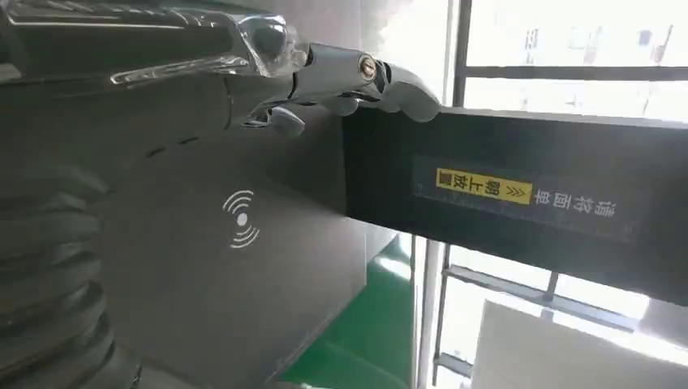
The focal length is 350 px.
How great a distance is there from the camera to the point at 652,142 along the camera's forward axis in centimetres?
22.9

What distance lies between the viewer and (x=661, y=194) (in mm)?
234

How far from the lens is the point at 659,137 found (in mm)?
226

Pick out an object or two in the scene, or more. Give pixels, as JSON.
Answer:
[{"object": "scanner post", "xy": [519, 195]}]

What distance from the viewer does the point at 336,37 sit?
0.324 metres

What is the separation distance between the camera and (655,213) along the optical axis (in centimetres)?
23.9

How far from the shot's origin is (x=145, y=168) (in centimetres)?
21.0

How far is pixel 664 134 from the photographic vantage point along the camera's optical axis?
0.734ft

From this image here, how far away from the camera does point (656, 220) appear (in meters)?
0.239

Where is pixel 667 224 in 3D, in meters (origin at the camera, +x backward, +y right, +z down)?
(-0.236, 0.218, 0.019)
